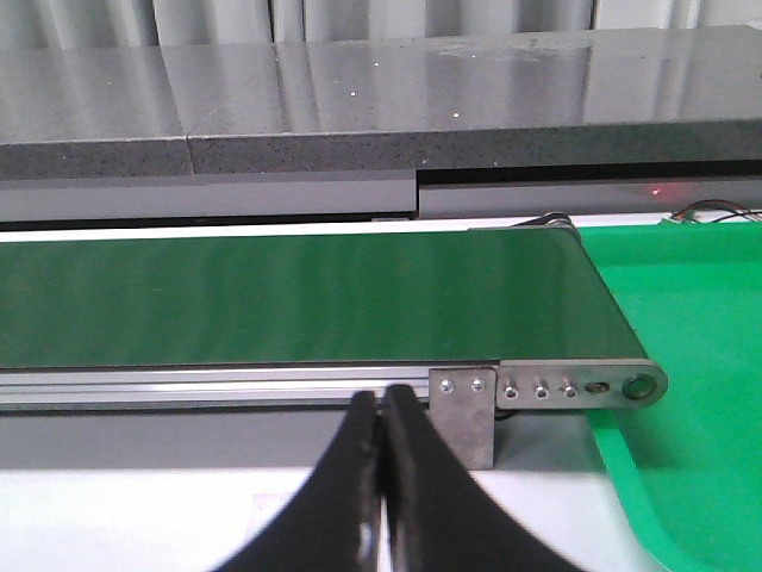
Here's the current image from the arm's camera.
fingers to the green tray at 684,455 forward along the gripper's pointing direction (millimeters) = 167
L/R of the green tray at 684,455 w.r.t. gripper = right
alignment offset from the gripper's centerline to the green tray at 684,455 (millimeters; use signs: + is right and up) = [161, -134]
